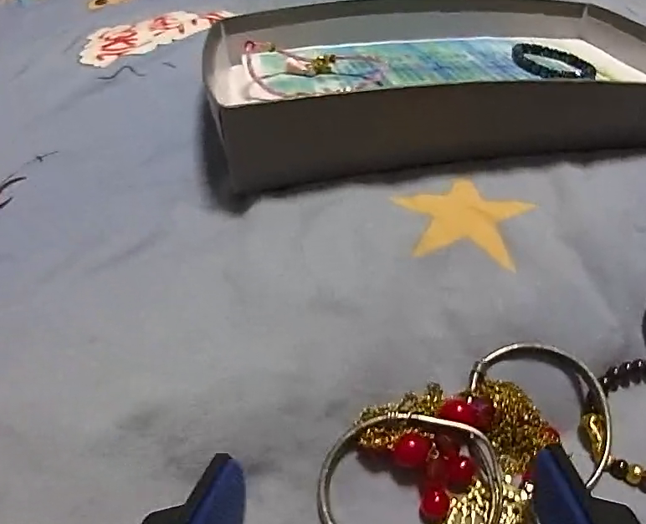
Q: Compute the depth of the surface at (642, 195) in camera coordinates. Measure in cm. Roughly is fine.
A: 19 centimeters.
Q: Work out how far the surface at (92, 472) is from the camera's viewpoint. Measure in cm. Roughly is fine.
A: 11 centimeters.
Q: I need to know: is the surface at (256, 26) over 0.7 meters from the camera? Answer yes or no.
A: No.
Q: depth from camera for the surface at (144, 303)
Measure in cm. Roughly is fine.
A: 15 centimeters.
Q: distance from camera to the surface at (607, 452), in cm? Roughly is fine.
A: 13 centimeters.
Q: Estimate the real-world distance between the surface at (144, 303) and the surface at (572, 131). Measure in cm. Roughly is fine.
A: 18 centimeters.
